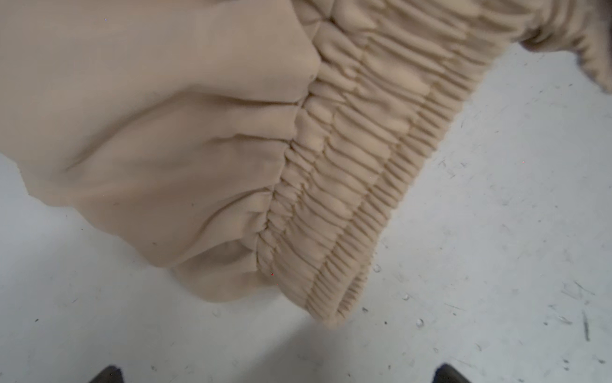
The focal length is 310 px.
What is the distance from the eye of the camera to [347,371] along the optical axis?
145 millimetres

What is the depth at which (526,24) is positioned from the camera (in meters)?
0.067

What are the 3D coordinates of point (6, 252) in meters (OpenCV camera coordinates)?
(-0.191, 0.036, 0.182)

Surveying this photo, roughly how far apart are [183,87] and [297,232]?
5.3 cm

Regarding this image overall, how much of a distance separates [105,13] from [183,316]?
132mm

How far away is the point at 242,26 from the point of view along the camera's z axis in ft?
0.255

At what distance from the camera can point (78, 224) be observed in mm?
186

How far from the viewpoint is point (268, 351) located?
0.150 metres

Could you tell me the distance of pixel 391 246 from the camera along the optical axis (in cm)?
16.7

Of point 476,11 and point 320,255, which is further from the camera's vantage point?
point 320,255

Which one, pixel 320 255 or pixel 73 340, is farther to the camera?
pixel 73 340

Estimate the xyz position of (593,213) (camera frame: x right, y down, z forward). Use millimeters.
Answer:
(137, 10, 167)

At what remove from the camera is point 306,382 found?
14.4cm

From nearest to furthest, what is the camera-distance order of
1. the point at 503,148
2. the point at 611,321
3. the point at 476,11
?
1. the point at 476,11
2. the point at 611,321
3. the point at 503,148

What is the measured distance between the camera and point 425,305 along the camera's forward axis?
0.506 feet

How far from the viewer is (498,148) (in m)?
0.184

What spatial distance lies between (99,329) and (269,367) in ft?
0.312

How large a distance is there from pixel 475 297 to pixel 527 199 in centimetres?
5.6

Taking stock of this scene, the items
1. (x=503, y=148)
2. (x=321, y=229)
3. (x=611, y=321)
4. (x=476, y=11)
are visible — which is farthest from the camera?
(x=503, y=148)

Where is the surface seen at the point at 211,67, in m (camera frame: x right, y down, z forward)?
(-0.025, -0.030, 0.080)

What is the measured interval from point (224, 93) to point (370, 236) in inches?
2.19

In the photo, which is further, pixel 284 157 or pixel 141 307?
pixel 141 307

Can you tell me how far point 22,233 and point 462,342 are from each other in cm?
25.7
